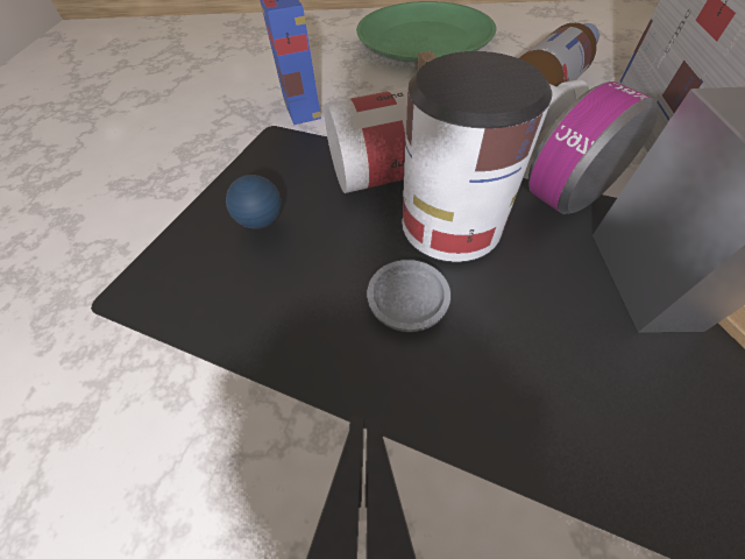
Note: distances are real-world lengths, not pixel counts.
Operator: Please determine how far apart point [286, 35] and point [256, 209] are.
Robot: approx. 164 mm
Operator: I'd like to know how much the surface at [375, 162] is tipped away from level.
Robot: approx. 80 degrees
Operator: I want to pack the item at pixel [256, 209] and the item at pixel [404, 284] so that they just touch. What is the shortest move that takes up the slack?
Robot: approx. 90 mm
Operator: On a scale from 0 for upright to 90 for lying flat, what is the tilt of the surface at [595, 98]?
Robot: approx. 73 degrees
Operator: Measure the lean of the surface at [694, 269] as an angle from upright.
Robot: approx. 0 degrees
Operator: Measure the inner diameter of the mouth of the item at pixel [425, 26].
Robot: approx. 165 mm
